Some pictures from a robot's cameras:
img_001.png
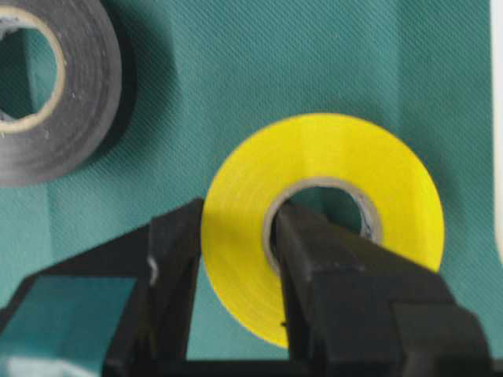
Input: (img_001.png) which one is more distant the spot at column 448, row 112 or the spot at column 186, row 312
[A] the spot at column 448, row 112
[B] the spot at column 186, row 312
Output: [A] the spot at column 448, row 112
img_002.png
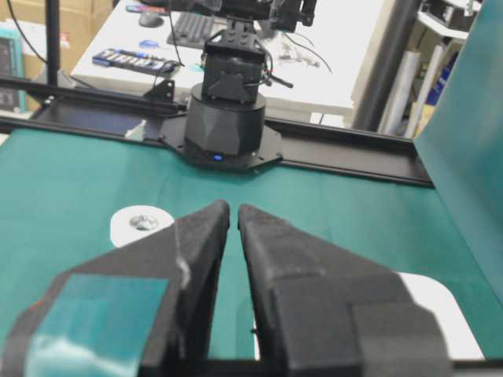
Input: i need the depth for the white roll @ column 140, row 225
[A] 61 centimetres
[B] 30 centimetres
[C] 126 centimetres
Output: [A] 61 centimetres
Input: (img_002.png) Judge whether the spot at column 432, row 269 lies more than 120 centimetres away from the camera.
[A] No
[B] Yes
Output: [A] No
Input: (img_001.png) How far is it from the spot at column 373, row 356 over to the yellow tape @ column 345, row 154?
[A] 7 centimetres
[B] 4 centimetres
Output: [A] 7 centimetres
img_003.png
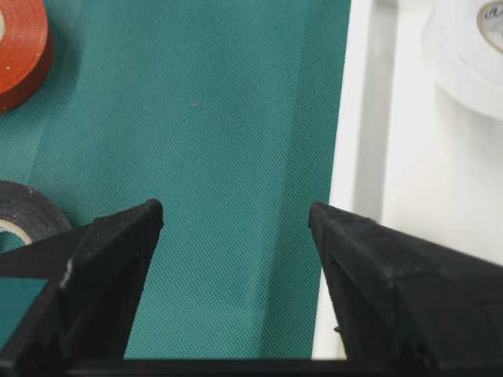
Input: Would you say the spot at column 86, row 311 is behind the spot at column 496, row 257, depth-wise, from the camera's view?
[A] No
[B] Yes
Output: [A] No
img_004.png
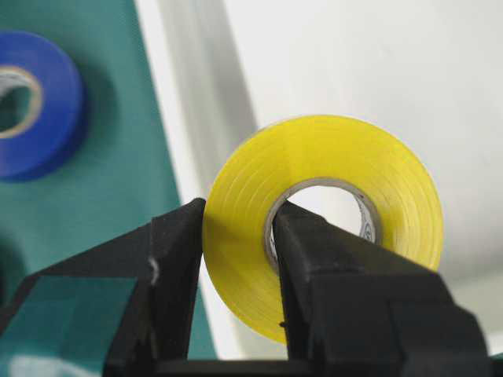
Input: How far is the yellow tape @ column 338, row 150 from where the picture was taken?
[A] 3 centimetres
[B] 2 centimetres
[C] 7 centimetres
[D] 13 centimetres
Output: [D] 13 centimetres
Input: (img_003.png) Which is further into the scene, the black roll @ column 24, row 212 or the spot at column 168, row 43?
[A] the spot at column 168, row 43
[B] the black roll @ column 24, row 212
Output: [A] the spot at column 168, row 43
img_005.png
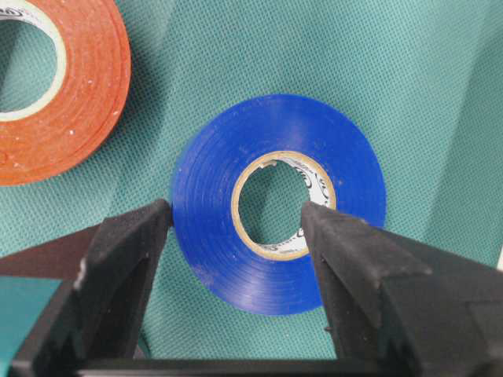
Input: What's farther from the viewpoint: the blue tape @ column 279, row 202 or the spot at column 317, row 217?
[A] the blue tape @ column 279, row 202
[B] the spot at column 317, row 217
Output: [A] the blue tape @ column 279, row 202
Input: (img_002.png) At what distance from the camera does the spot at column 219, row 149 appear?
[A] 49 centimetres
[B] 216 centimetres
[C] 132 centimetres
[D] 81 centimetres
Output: [D] 81 centimetres
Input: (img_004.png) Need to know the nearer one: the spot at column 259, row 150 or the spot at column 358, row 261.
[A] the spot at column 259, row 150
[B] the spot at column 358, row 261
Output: [B] the spot at column 358, row 261
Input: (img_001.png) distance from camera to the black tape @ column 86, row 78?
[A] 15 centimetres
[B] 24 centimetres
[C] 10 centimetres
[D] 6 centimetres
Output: [A] 15 centimetres
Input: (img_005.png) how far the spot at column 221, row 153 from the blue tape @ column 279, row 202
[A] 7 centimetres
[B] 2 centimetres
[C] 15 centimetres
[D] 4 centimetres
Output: [D] 4 centimetres
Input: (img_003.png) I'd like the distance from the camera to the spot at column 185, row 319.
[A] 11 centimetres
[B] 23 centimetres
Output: [B] 23 centimetres
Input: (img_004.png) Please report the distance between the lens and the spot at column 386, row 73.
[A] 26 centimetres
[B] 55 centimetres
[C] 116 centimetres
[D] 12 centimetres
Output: [A] 26 centimetres
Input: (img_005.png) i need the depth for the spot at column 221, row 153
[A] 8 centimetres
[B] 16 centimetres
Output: [B] 16 centimetres
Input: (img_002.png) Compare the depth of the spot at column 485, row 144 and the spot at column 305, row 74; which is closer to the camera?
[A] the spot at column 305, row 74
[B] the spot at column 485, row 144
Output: [B] the spot at column 485, row 144
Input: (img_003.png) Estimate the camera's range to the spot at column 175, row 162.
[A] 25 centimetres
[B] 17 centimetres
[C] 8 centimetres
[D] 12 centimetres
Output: [A] 25 centimetres
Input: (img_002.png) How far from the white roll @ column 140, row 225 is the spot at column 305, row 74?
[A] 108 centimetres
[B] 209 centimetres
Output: [A] 108 centimetres
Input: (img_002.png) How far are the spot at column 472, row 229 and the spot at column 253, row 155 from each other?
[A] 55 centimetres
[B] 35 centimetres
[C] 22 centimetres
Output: [B] 35 centimetres
